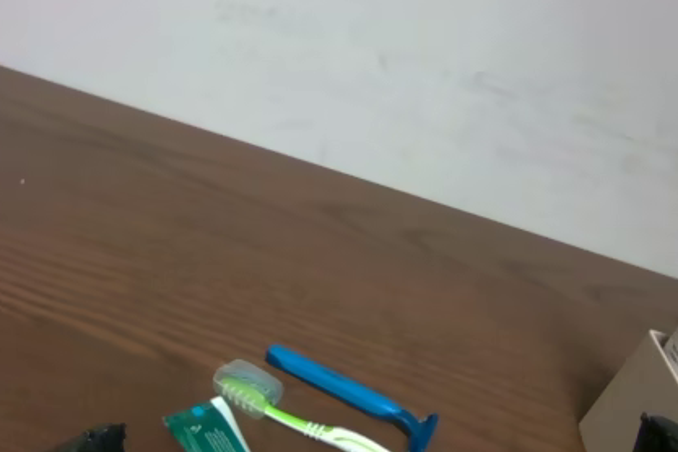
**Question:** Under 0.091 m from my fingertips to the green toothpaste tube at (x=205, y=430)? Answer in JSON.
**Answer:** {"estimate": false}

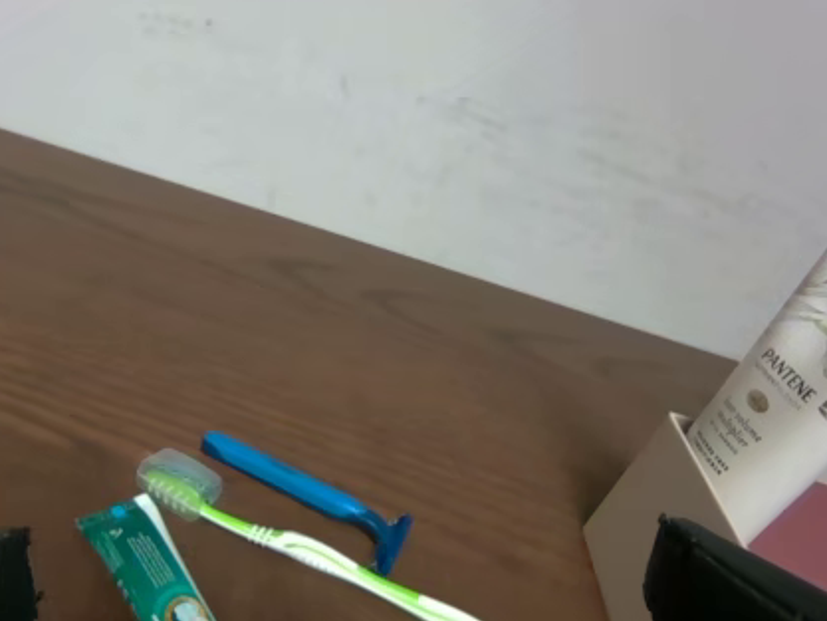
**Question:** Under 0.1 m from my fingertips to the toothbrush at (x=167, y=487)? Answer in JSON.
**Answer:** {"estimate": false}

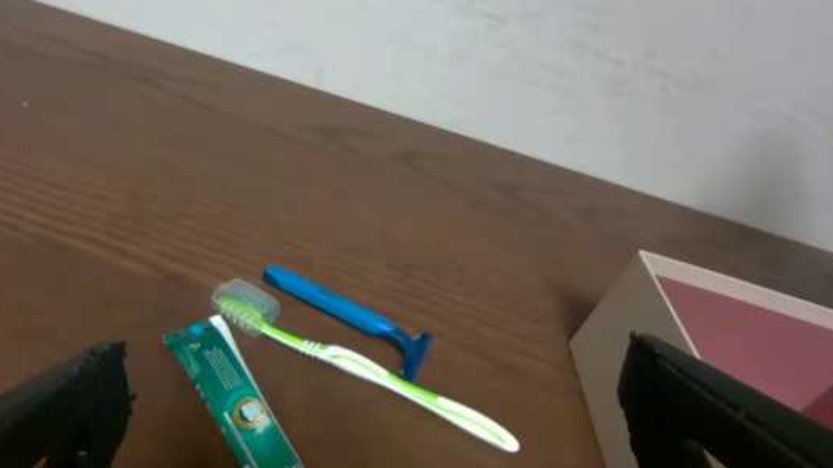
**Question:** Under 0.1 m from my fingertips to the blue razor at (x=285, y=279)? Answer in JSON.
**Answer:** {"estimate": false}

